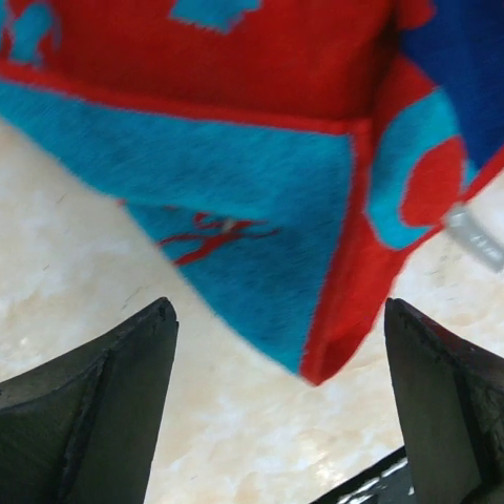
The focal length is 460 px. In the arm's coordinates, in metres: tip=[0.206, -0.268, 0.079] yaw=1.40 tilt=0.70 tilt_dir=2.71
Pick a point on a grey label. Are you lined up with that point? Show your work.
Grey label: at (467, 233)
Where the gripper would land if lowered vertically: (254, 274)
Gap right in the picture ≈ 0.120 m
Gap up in the picture ≈ 0.011 m
Picture right, in the arm's axes = (cos(yaw), sin(yaw)) = (cos(1.40), sin(1.40)) = (0.170, 0.985)
Picture up, in the arm's axes = (-sin(yaw), cos(yaw)) = (-0.985, 0.170)
Move = gap right × picture right + gap up × picture up = 0.120 × (0.170, 0.985) + 0.011 × (-0.985, 0.170) = (0.010, 0.120) m
Goal = tip + move = (0.206, -0.268) + (0.010, 0.120) = (0.216, -0.148) m
Length of the move = √(0.010² + 0.120²) = 0.120 m
Lined up (within 0.02 m)? 0.120 ≥ 0.02, so no
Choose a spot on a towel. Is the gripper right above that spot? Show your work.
Towel: at (289, 126)
Where the gripper would land if lowered vertically: (254, 274)
Gap right in the picture ≈ 0.017 m
Gap up in the picture ≈ 0.063 m
Picture right, in the arm's axes = (cos(yaw), sin(yaw)) = (cos(1.40), sin(1.40)) = (0.170, 0.985)
Picture up, in the arm's axes = (-sin(yaw), cos(yaw)) = (-0.985, 0.170)
Move = gap right × picture right + gap up × picture up = 0.017 × (0.170, 0.985) + 0.063 × (-0.985, 0.170) = (-0.059, 0.027) m
Goal = tip + move = (0.206, -0.268) + (-0.059, 0.027) = (0.147, -0.241) m
Length of the move = √((-0.059)² + 0.027²) = 0.065 m
Lined up (within 0.02 m)? 0.065 ≥ 0.02, so no
